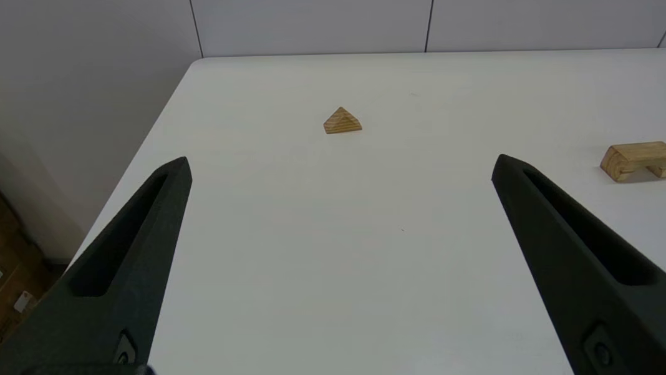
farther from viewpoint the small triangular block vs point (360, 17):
Point (360, 17).
